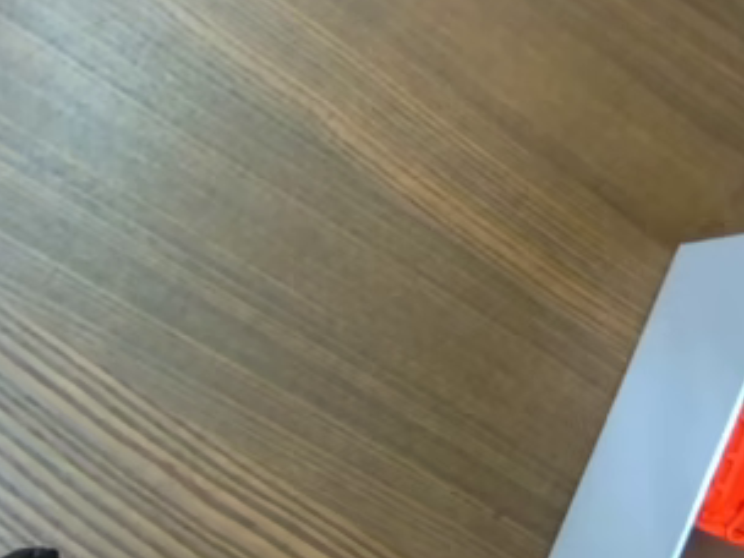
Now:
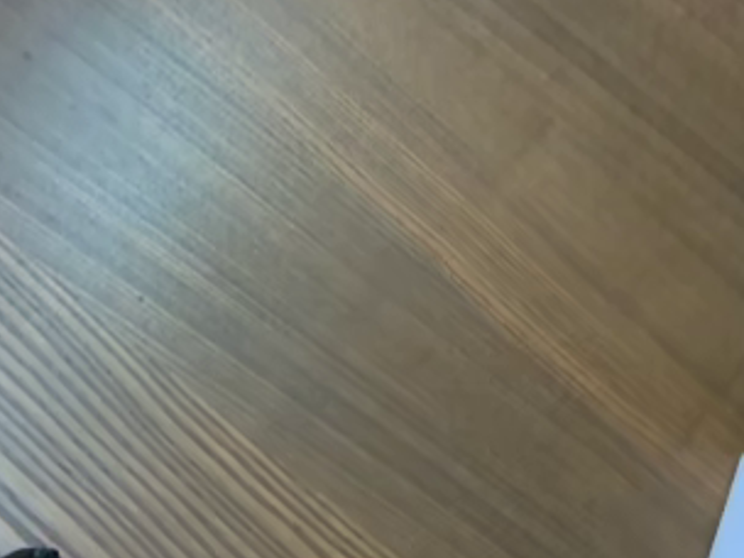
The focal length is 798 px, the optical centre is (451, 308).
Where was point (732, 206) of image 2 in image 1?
[689, 23]
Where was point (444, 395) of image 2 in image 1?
[336, 289]
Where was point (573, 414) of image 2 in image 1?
[503, 299]
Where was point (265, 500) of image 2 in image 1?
[125, 436]
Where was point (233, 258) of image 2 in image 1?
[50, 141]
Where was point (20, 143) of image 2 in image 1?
out of view
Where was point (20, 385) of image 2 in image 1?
out of view
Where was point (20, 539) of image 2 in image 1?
out of view
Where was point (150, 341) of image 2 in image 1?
out of view
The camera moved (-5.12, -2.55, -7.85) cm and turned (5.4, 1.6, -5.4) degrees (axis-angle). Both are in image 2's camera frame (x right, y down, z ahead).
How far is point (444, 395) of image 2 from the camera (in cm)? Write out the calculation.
Match in image 1: (336, 289)
Lens distortion: small
With the camera's turn undone = (336, 289) rotated by (-5.4, -1.6, 5.4) degrees = (312, 352)
Disparity in x = 312 − 444 = -132 px
Pixels from centre = 312 − 451 = -139 px
Depth = (focal length × move right − pixels from centre × move ahead) / disparity = (798 × (-5.12) − (-139) × (-7.85)) / (-132) = (-4085.76 − 1091.15) / (-132) = -5176.91 / (-132) = 39.2 cm
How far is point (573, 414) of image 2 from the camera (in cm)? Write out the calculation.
Match in image 1: (503, 299)
Lens distortion: small
With the camera's turn undone = (503, 299) rotated by (-5.4, -1.6, 5.4) degrees = (478, 378)
Disparity in x = 478 − 573 = -95 px
Pixels from centre = 478 − 451 = 27 px
Depth = (focal length × move right − pixels from centre × move ahead) / disparity = (798 × (-5.12) − 27 × (-7.85)) / (-95) = (-4085.76 − (-211.95)) / (-95) = -3873.81 / (-95) = 40.8 cm
